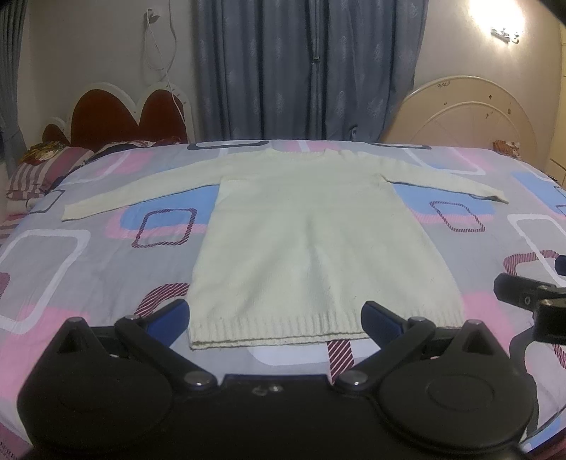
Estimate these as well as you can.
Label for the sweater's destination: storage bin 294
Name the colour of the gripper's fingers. Black.
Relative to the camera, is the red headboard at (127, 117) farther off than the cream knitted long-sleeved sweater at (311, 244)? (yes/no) yes
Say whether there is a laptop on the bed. No, there is no laptop on the bed.
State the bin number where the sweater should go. Bin 294.
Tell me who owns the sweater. Can't tell from the photo.
